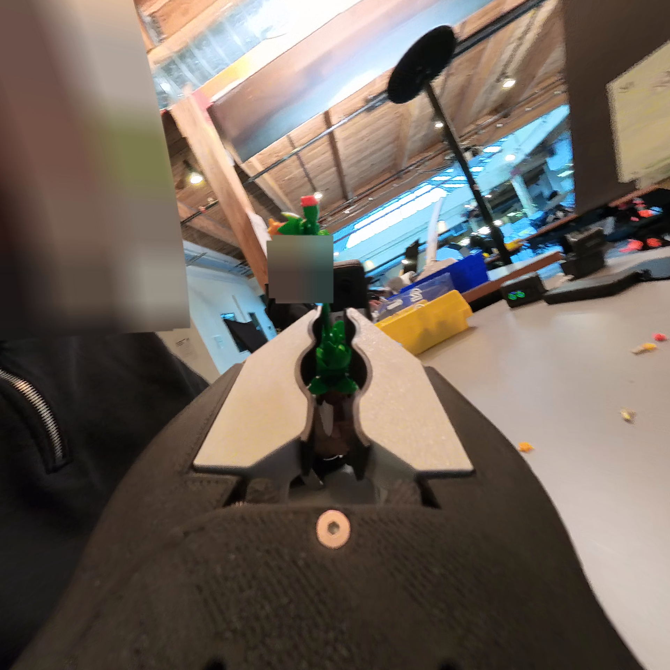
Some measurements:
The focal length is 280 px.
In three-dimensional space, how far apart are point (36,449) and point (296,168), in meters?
about 5.17 meters
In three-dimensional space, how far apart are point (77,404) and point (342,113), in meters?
about 4.67 meters
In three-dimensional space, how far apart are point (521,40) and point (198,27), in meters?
about 4.97 meters
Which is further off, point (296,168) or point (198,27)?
point (296,168)
